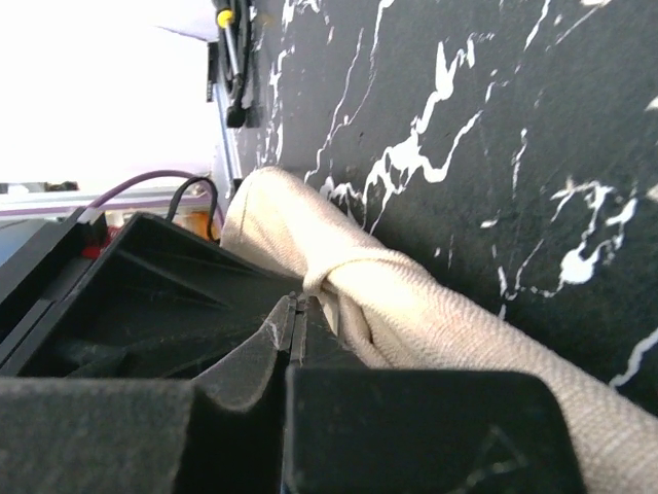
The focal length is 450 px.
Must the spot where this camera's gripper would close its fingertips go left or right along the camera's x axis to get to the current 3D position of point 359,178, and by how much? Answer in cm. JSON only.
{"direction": "right", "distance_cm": 2.2}

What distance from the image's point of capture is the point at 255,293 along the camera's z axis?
16.3cm

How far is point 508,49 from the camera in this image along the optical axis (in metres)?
0.09

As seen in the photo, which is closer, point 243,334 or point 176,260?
point 243,334

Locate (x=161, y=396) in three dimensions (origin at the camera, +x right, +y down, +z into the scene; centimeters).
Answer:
(-1.2, 1.1, 3.2)

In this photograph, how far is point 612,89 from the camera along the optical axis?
6.9 centimetres

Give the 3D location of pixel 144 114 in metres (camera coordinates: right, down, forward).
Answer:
(-0.246, -0.176, 0.588)

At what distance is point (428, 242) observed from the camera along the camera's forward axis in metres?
0.12

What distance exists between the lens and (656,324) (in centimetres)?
6.5

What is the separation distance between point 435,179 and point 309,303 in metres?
0.05

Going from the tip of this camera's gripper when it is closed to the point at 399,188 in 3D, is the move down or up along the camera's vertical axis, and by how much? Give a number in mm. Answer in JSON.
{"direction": "up", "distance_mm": 37}

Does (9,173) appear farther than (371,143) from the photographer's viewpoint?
Yes

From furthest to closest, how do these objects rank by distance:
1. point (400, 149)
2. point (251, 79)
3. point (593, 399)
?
1. point (251, 79)
2. point (400, 149)
3. point (593, 399)

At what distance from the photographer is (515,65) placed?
8.7 centimetres

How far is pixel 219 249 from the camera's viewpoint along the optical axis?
0.17 metres

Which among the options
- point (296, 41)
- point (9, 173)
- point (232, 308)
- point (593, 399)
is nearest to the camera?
point (593, 399)

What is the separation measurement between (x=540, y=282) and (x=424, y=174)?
0.154 feet

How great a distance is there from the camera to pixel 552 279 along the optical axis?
83 mm

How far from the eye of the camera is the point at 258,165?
0.34m

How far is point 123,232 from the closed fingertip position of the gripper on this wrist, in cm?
6.9

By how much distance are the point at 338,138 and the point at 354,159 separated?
18mm

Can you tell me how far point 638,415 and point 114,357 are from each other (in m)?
0.12

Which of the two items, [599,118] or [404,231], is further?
[404,231]

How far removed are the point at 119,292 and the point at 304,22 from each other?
0.15m

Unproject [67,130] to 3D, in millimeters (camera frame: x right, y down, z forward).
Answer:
(-345, -154, 579)

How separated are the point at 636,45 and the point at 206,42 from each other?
533mm

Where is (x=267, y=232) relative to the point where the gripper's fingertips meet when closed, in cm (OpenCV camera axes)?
(-1.3, -2.5, 2.1)
